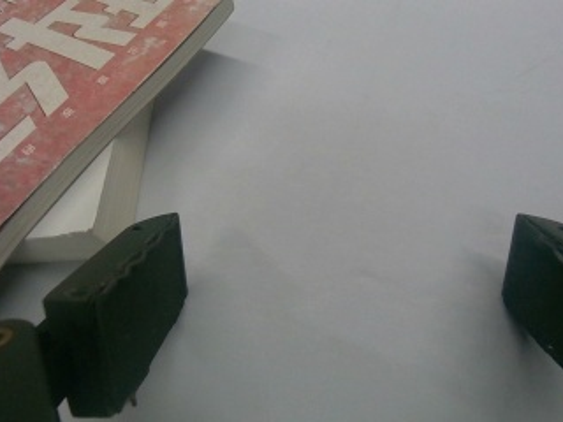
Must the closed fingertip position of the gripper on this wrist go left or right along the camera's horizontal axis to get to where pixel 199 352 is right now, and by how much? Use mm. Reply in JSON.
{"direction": "left", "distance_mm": 38}

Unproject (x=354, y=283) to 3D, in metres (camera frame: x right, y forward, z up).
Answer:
(0.020, 0.102, -0.020)

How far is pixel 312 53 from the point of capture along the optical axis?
0.147 metres

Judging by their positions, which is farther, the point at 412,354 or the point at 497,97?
the point at 497,97

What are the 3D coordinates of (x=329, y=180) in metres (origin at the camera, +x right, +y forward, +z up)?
(0.015, 0.118, 0.010)

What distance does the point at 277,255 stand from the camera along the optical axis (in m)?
0.107

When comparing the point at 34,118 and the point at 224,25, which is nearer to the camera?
the point at 34,118

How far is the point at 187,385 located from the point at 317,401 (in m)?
0.031

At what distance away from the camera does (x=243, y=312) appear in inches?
3.95

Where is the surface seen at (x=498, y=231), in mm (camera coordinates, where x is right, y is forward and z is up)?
(63, 106, -6)

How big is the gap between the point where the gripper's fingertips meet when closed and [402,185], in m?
0.026

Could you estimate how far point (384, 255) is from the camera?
0.105 m

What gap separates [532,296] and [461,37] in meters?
0.113

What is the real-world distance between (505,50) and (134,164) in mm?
142

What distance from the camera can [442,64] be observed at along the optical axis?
140 mm

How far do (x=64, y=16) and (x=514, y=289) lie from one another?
0.148 meters

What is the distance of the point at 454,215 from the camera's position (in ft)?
0.360

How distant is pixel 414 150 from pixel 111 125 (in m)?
0.089

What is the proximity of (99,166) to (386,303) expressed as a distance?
82 mm

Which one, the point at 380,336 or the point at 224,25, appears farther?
the point at 224,25

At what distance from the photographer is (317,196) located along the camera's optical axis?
116mm

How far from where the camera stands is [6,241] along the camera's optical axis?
0.290ft

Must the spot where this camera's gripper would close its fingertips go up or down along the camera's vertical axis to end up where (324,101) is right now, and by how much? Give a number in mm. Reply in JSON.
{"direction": "up", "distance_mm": 47}

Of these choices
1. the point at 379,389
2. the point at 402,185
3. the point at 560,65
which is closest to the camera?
the point at 379,389

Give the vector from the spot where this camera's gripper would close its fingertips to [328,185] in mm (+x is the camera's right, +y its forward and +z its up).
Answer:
(-3, 6, 16)

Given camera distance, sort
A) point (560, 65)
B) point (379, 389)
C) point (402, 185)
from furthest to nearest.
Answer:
point (560, 65), point (402, 185), point (379, 389)

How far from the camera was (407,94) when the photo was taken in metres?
0.134
